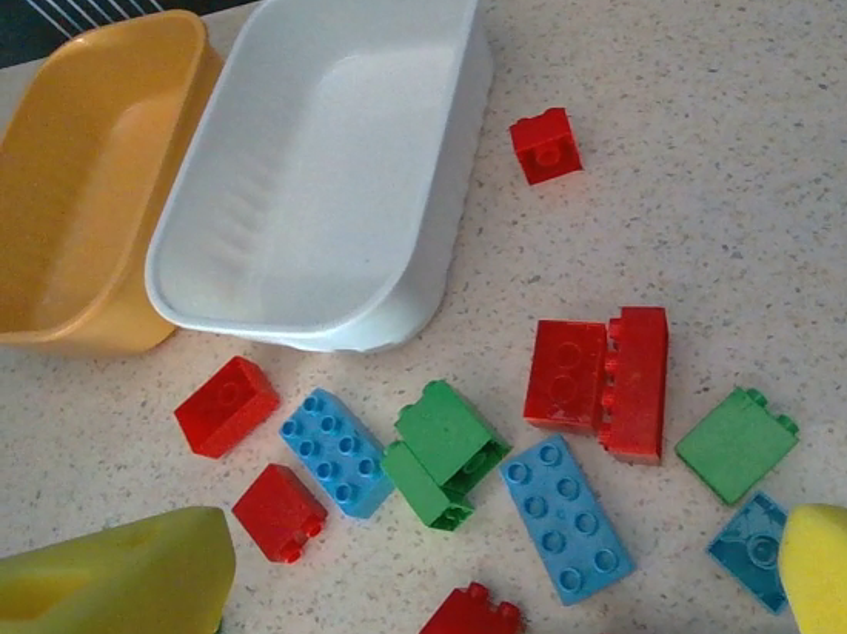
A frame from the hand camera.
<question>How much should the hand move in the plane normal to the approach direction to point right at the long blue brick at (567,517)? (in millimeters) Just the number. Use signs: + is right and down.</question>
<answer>28, 116</answer>
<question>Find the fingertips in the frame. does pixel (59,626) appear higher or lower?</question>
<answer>lower</answer>
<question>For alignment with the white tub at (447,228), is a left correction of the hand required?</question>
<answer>yep</answer>
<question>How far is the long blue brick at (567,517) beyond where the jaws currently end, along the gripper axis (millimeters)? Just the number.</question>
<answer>120</answer>
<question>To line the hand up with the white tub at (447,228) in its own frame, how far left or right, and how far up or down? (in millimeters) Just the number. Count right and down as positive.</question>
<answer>-27, 28</answer>
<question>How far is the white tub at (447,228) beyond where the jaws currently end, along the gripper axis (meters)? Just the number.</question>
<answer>0.23</answer>
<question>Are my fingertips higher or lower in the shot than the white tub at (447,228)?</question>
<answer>lower</answer>
